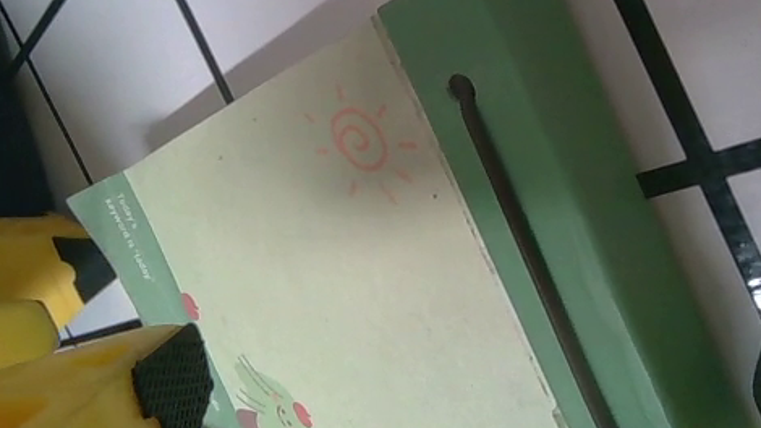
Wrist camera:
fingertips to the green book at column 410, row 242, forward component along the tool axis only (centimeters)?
1.5 centimeters
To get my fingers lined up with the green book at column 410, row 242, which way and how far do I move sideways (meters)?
left by 0.012 meters
